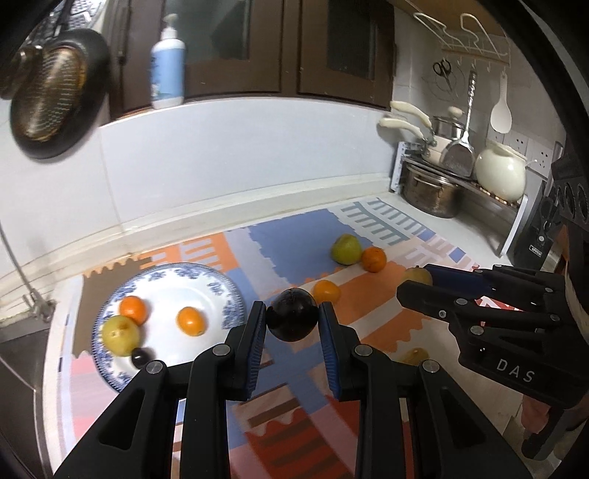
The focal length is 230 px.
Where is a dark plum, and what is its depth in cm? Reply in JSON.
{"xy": [292, 320], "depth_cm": 10.6}
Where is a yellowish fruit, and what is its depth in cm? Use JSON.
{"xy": [415, 274], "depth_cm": 14.2}
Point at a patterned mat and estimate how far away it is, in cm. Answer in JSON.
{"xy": [371, 320], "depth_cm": 26.2}
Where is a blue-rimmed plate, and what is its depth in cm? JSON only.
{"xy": [217, 280], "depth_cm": 29.8}
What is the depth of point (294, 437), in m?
0.150
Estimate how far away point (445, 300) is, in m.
0.108
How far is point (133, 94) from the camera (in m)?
0.263
